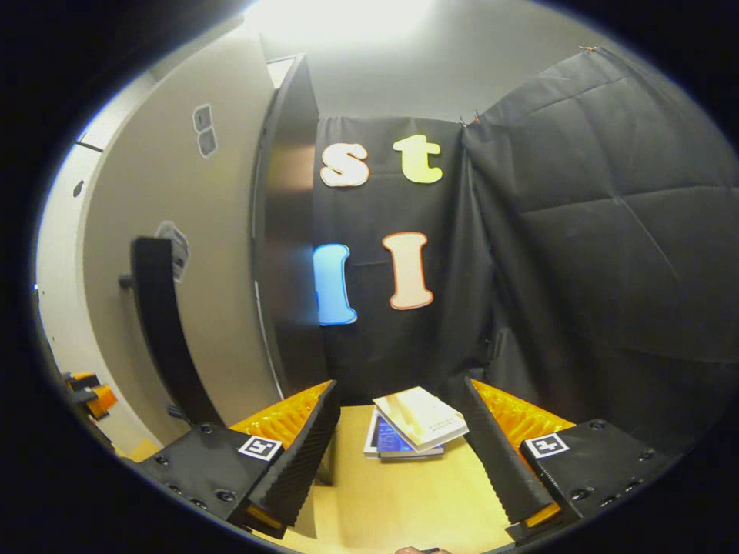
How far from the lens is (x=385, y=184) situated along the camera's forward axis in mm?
875

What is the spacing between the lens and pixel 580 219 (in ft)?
1.352

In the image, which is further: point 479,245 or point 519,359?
point 479,245

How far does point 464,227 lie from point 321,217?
1.838 ft

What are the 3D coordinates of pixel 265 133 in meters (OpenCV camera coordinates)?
(-0.162, -0.240, 0.283)

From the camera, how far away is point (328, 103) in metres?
0.929

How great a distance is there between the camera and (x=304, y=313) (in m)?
0.469

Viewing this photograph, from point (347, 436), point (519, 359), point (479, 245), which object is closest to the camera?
point (347, 436)

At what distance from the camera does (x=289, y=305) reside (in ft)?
1.249

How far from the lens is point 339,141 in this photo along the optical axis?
0.872 m

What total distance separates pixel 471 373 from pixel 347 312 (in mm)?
593

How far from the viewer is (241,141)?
9.62 inches

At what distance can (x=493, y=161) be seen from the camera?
73.6 centimetres

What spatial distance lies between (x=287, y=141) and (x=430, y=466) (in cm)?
88.1

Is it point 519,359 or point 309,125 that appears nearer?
point 309,125

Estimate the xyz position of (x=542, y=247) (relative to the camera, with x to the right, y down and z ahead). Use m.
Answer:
(0.485, -0.100, 0.564)

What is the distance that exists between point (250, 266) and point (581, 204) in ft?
2.279
